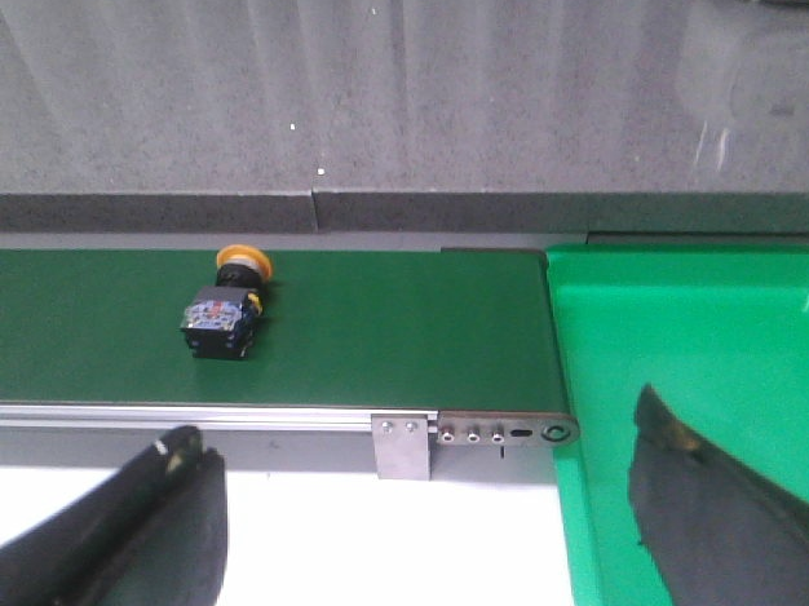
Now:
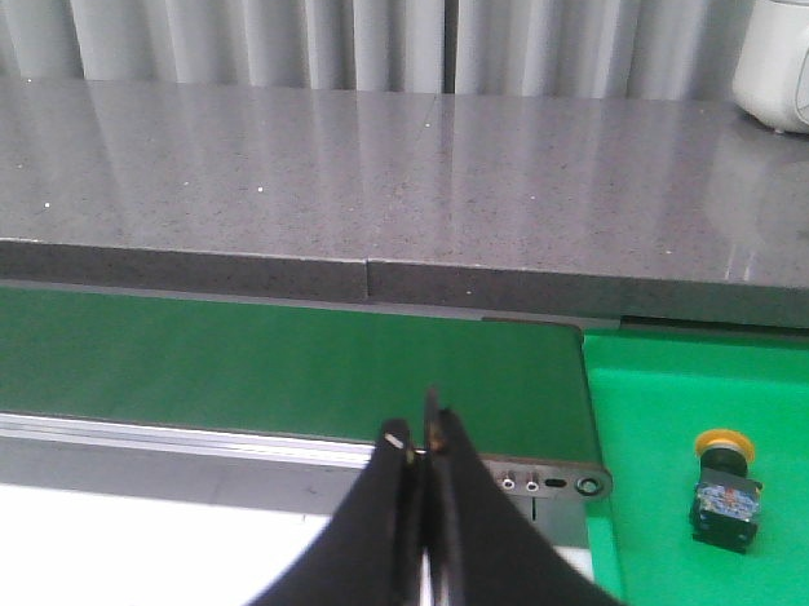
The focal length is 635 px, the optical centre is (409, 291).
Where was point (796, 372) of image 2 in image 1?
[766, 277]
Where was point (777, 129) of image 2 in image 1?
out of view
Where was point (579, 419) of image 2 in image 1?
[544, 360]
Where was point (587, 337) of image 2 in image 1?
[552, 257]
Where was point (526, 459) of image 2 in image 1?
[491, 413]
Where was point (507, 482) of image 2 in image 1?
[472, 437]
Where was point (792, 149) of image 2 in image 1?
[769, 18]
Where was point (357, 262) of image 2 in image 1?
[302, 195]
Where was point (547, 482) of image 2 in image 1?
[513, 433]
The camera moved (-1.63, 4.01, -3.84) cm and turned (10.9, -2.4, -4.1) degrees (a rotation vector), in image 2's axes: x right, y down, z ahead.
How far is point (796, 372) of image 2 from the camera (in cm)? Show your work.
In image 1: (766, 277)
Lens distortion: small
Corrected for the turn = (766, 277) rotated by (-10.9, 2.4, 4.1) degrees = (805, 428)
Disparity in y = 428 - 372 = 56 px
Pixels from centre = 428 - 291 = 137 px
Depth = (focal length * move down - pixels from centre * move ahead) / disparity = (635 * 4.01 - 137 * (-3.84)) / 56 = (2546.35 - (-526.08)) / 56 = 3072.43 / 56 = 54.9 cm
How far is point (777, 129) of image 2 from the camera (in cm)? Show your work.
In image 1: out of view, so can't triangulate
Depth by eye ~ 89.1 cm
